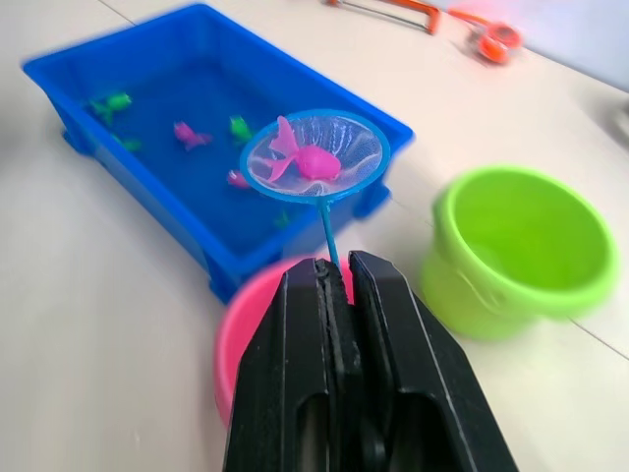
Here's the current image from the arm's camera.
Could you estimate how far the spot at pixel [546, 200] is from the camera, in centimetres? 27.3 cm.
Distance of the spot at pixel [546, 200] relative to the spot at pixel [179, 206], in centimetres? 25.9 cm.
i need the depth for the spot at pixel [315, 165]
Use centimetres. 19.2 cm.
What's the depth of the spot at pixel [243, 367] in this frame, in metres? 0.062 m.
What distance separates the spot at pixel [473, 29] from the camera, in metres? 0.595 m.
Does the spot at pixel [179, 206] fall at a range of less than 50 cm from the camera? Yes.
